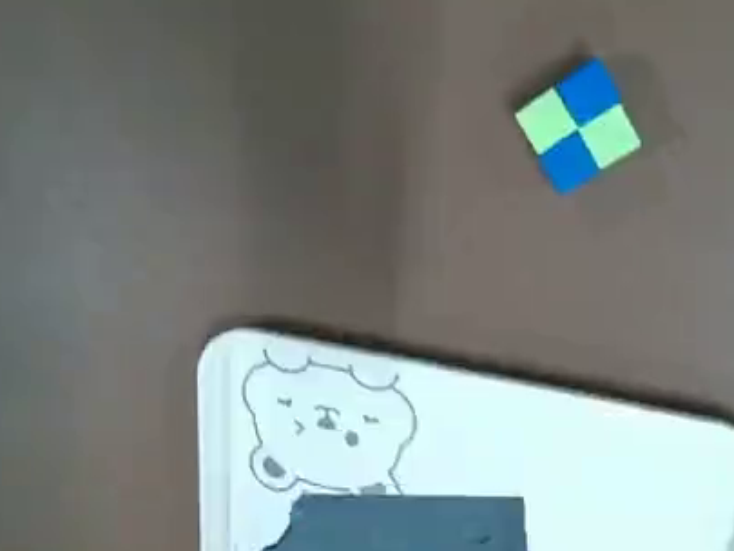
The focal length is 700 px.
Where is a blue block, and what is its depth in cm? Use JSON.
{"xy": [588, 93], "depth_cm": 29.2}
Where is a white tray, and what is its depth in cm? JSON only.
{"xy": [647, 501], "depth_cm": 36.7}
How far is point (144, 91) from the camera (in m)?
0.355
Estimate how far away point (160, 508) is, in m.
0.450
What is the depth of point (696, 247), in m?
0.320
